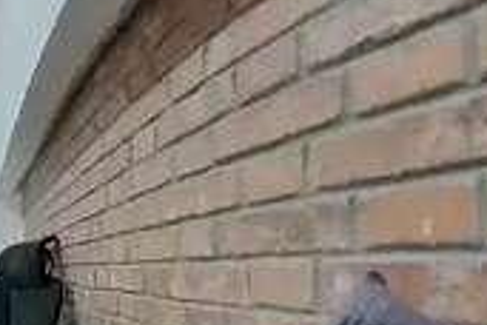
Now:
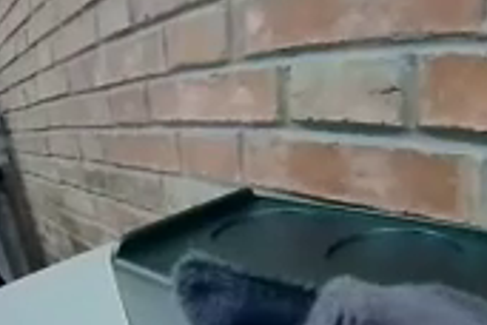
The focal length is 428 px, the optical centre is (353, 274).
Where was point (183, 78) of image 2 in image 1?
[266, 315]
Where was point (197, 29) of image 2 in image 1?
[283, 277]
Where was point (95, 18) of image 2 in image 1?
[176, 235]
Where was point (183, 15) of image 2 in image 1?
[268, 260]
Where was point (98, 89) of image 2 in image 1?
[174, 299]
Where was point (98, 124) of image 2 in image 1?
out of view
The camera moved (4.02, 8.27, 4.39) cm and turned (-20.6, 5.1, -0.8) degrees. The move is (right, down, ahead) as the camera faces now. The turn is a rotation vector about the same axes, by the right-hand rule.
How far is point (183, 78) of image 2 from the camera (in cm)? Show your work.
In image 1: (266, 315)
Lens distortion: too large to triangulate
Estimated depth ≈ 41.8 cm
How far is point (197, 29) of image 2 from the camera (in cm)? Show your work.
In image 1: (283, 277)
Lens distortion: too large to triangulate
Estimated depth ≈ 37.6 cm
